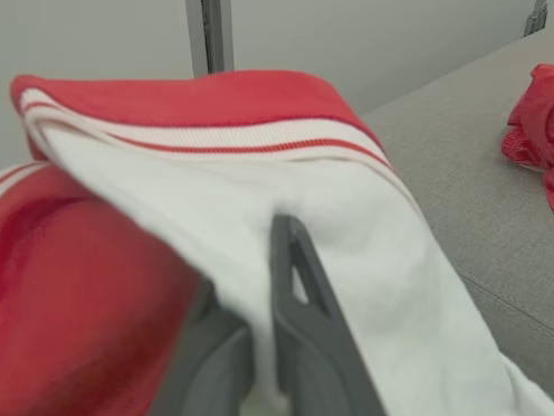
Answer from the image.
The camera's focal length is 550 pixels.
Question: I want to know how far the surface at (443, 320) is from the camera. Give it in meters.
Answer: 0.129 m

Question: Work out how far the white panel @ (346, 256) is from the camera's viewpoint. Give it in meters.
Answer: 0.113 m

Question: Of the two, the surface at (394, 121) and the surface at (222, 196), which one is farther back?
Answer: the surface at (394, 121)

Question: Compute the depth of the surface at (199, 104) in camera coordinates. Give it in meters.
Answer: 0.129 m

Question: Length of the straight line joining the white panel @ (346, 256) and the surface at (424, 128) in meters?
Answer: 0.535 m

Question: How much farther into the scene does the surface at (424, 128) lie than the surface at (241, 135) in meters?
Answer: 0.491 m

